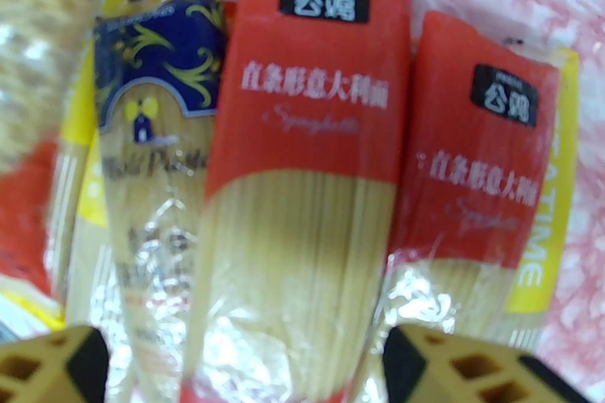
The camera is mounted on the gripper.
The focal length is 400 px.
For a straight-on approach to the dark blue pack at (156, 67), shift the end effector 46 millimeters to the left and 38 millimeters up.
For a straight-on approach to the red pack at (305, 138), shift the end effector 22 millimeters to the right and 19 millimeters up.
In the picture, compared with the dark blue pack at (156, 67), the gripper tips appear lower.
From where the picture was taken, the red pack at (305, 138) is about 159 millimeters away.
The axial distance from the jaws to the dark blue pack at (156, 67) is 131 millimeters.
